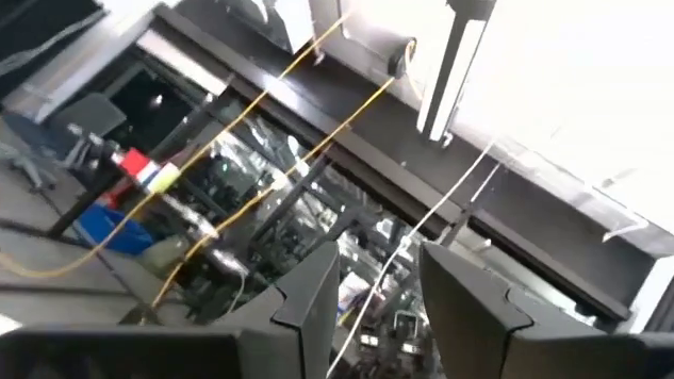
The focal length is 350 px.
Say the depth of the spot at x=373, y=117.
About 352.6 cm from the camera.

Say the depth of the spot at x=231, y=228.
About 381.6 cm from the camera.

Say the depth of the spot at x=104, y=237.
About 326.9 cm from the camera.

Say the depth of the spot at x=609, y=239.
About 273.5 cm from the camera.

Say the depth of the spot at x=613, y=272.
About 265.8 cm from the camera.

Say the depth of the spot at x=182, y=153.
About 404.7 cm from the camera.

